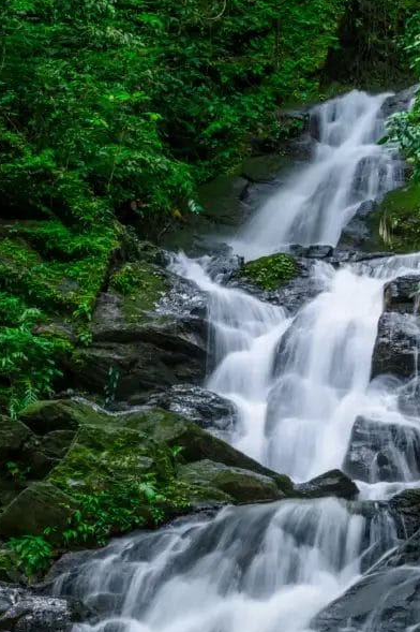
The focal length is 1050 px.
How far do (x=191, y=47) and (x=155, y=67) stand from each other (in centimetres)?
254

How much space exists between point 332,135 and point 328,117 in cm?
66

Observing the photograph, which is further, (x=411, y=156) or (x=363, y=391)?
(x=363, y=391)

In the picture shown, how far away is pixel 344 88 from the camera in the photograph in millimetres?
21788

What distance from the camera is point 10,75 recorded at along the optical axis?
15.2 metres

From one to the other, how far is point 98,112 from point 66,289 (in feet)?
11.6

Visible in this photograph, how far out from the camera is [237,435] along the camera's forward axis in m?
12.3

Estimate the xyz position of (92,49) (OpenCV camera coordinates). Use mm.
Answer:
(-1750, -3966, 16198)

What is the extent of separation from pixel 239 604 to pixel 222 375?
17.1ft

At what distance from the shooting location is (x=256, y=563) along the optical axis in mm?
8746

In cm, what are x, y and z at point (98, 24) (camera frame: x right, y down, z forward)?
(-166, -432, 1612)

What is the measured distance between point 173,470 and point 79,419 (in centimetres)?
112

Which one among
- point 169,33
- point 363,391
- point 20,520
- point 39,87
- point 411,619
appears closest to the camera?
point 411,619

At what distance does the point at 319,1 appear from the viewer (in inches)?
911

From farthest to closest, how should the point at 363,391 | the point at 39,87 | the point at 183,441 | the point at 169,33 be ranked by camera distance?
the point at 169,33 > the point at 39,87 > the point at 363,391 > the point at 183,441

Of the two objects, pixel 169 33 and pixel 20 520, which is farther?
pixel 169 33

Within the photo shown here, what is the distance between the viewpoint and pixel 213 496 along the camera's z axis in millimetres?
10037

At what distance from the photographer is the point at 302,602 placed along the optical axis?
820cm

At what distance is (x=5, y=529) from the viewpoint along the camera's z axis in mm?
8971

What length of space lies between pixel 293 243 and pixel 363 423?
20.0 feet

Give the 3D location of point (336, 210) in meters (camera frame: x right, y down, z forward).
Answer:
(2.15, -1.76, 17.89)

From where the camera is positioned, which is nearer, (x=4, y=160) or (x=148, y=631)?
(x=148, y=631)

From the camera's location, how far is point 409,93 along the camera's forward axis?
20.8 meters
